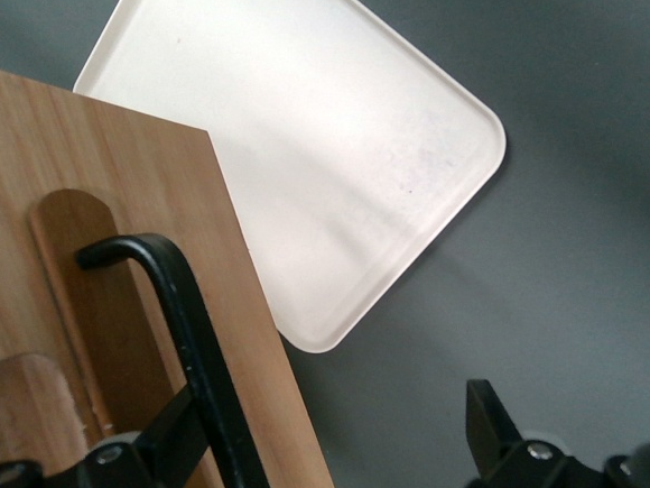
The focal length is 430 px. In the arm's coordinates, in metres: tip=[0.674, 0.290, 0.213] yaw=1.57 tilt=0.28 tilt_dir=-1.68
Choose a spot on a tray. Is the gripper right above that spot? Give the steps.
Tray: pixel (299, 117)
Spot straight below the gripper: (425, 274)
Gap right in the image ≈ -0.112 m
Gap up in the image ≈ 0.142 m
Image right, in the arm's axes = (cos(yaw), sin(yaw)) = (cos(1.57), sin(1.57)) = (0.001, 1.000)
Image up, in the arm's axes = (-sin(yaw), cos(yaw)) = (-1.000, 0.001)
Move = gap right × image right + gap up × image up = -0.112 × (0.001, 1.000) + 0.142 × (-1.000, 0.001) = (-0.142, -0.112) m
New position = tip + move = (0.674, 0.290) + (-0.142, -0.112) = (0.532, 0.178) m
Length of the move = √((-0.142)² + (-0.112)²) = 0.181 m
Lined up (within 0.02 m)? 0.181 ≥ 0.02, so no
